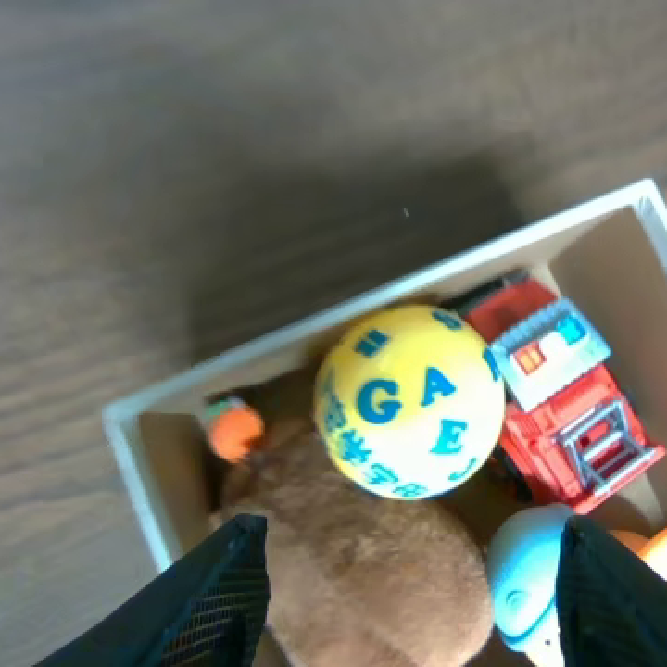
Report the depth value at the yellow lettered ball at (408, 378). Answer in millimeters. 191 millimeters
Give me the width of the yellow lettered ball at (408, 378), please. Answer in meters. 0.061 meters
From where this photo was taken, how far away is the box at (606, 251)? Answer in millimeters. 227 millimeters
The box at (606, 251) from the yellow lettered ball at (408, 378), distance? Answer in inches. 3.7 inches
